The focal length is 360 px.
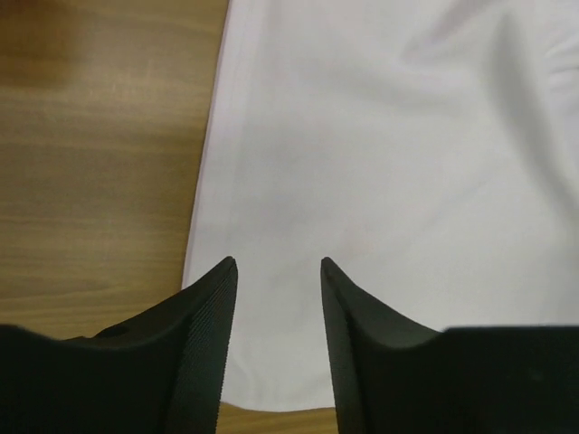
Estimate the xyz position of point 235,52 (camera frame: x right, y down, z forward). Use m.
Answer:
(-0.031, -0.093, 0.195)

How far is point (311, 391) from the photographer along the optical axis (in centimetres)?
26.9

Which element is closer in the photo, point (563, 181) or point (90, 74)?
point (90, 74)

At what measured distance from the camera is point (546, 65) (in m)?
0.245

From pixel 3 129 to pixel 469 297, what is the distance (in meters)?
0.327

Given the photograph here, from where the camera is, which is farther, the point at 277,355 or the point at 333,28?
the point at 277,355

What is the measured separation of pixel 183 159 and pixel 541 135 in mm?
255

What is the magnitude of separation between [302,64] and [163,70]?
78mm

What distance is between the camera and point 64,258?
0.662ft

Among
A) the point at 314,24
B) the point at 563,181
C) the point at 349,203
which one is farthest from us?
the point at 563,181

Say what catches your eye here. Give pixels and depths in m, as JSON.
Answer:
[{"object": "shirt", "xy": [380, 163], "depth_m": 0.234}]

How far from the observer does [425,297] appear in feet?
0.895

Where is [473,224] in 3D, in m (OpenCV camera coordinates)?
(0.137, 0.003, 0.266)

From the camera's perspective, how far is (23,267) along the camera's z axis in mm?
198

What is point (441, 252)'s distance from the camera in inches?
10.43

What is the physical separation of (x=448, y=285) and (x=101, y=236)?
24.6cm

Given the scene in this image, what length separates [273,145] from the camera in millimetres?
214

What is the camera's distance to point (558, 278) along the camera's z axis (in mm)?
303
